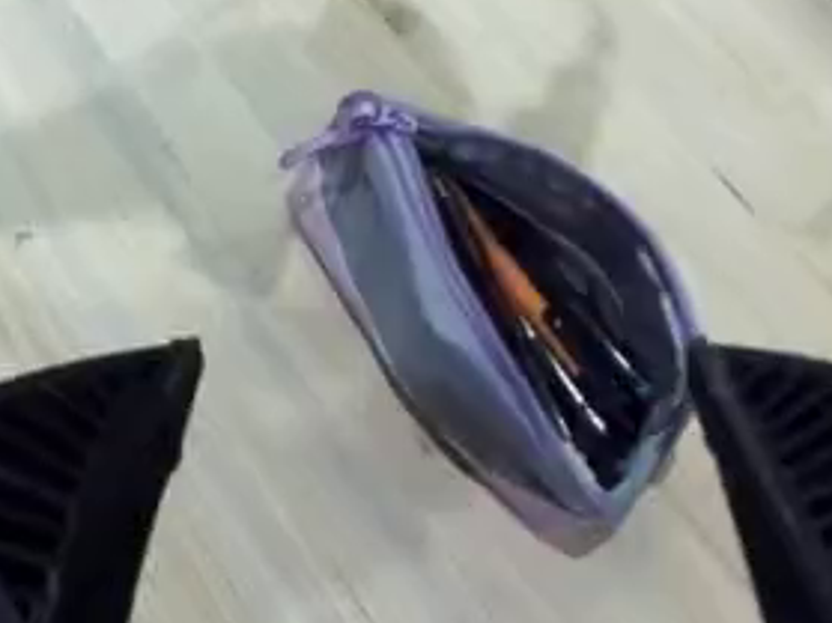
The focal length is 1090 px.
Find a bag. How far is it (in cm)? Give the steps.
Location: (398, 165)
Edges: (334, 117), (666, 467)
Apparent size = sqrt((666 - 334)^2 + (467 - 117)^2) = 482 px
Actual size ≈ 21.1 cm
Distance = focal length * actual size / apparent size = 1090 * 21.1 / 482 = 47.7 cm
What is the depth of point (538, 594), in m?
0.469
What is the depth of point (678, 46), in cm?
60.7
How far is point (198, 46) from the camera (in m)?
0.585
